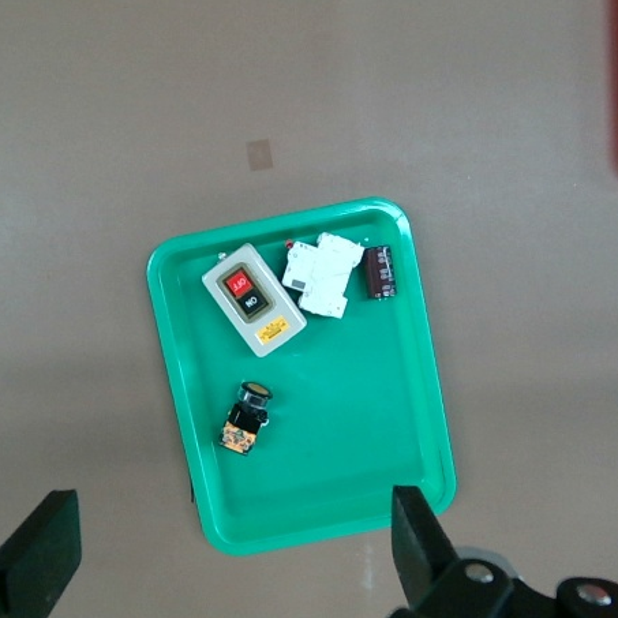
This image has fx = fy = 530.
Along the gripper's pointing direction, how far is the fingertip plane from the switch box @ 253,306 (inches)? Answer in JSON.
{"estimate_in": 13}
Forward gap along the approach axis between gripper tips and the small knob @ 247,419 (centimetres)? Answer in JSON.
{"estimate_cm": 36}
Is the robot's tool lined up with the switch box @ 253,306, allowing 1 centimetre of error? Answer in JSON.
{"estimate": false}
